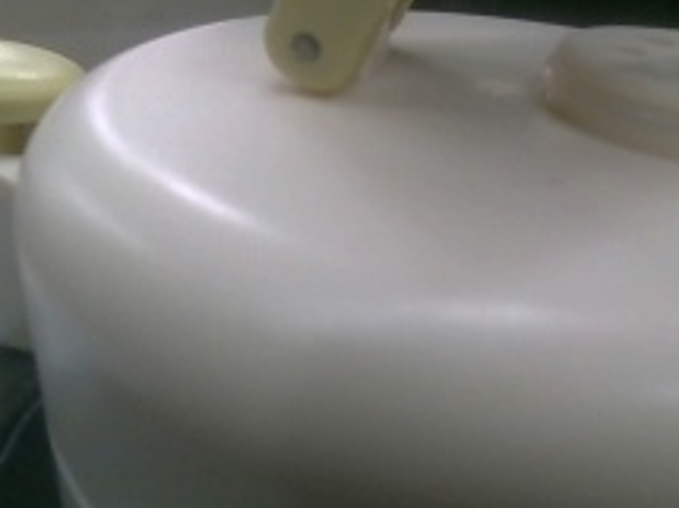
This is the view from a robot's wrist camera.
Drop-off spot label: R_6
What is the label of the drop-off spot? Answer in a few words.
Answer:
R_6
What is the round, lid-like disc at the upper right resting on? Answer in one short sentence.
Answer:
It is on top of the large, smooth white object.
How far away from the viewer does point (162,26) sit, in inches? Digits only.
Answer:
54.6
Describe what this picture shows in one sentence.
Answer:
A close-up, slightly blurry view of a large, glossy white rounded object with a cream-coloured piece and a round disc on its top, and another pale object partly visible at the left.
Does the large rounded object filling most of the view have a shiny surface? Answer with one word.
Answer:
Yes
